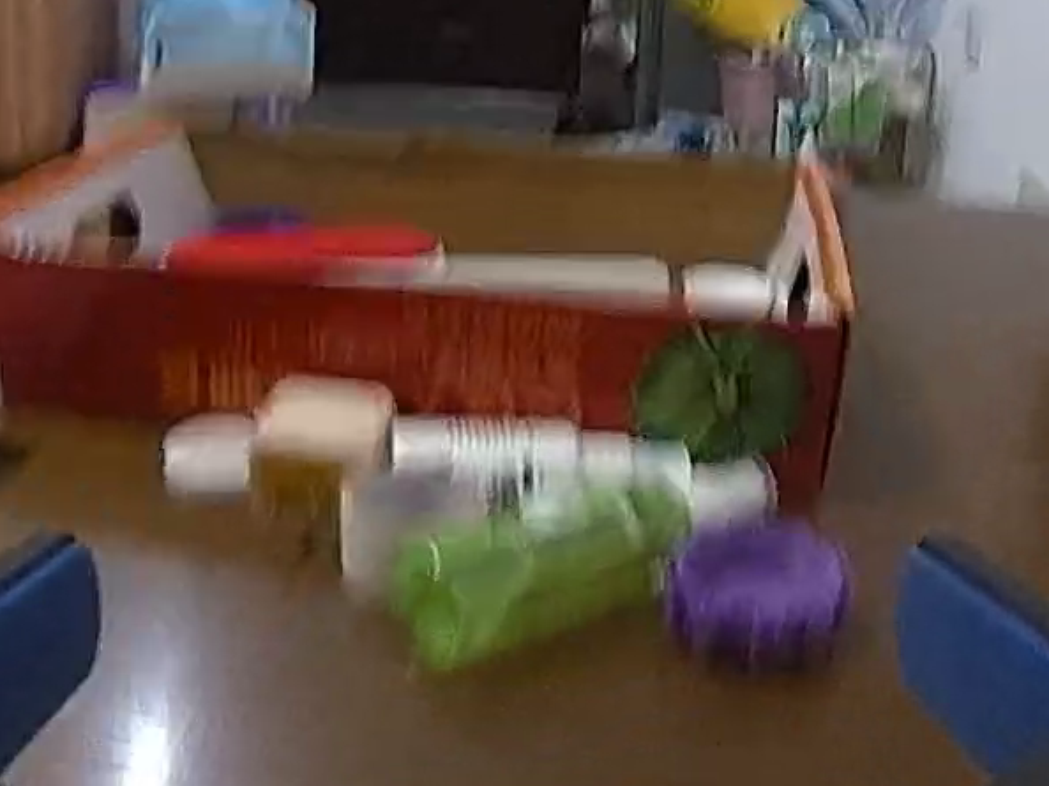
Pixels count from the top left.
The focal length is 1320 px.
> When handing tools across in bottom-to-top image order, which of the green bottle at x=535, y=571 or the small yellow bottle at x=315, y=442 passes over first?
the green bottle
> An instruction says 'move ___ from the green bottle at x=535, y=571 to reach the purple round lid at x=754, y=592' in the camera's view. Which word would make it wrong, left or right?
left
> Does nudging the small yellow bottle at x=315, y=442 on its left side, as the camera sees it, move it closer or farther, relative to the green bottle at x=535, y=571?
closer
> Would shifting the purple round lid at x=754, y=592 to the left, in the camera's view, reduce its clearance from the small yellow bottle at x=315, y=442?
yes
